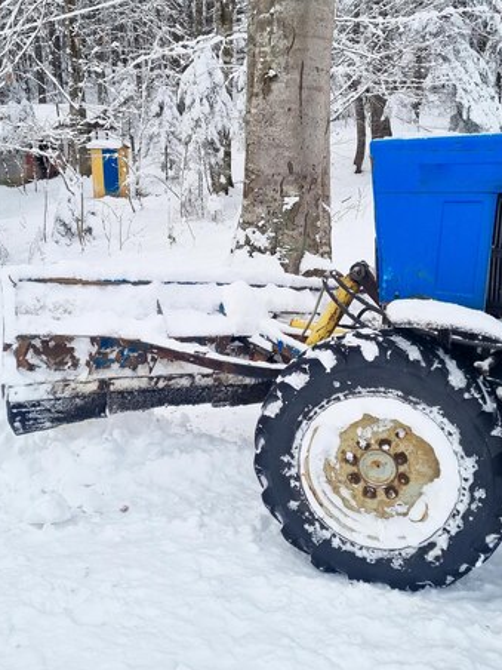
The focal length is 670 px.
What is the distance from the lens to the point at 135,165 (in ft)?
58.7

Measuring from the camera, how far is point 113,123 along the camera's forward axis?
14.1 m

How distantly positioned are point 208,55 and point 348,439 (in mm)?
10872

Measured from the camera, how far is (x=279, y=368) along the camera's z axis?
296 cm

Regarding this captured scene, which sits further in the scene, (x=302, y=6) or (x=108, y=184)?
(x=108, y=184)

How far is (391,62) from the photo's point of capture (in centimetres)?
1129

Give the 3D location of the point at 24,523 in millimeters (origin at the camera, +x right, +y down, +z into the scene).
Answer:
(-895, 744, 2726)

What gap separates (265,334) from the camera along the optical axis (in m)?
3.23

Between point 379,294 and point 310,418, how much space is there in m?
0.68

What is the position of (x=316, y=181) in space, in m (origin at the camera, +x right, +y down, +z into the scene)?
(0.43, -1.00, 4.37)

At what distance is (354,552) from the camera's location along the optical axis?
7.97ft

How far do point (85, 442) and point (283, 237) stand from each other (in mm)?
1881

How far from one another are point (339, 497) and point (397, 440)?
0.30 metres

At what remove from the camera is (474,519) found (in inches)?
90.9

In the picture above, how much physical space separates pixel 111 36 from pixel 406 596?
85.9 ft

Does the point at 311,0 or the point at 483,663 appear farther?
the point at 311,0

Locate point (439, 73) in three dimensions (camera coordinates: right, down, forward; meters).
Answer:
(4.32, -5.99, 15.11)

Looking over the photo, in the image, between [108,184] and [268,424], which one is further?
[108,184]

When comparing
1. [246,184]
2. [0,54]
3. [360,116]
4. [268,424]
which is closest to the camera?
[268,424]

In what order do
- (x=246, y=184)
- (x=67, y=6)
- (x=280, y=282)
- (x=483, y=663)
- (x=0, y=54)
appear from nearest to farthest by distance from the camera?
(x=483, y=663) < (x=280, y=282) < (x=246, y=184) < (x=0, y=54) < (x=67, y=6)

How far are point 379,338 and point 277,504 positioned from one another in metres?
0.71

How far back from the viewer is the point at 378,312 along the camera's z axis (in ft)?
8.78

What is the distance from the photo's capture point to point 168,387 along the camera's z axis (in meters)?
3.11
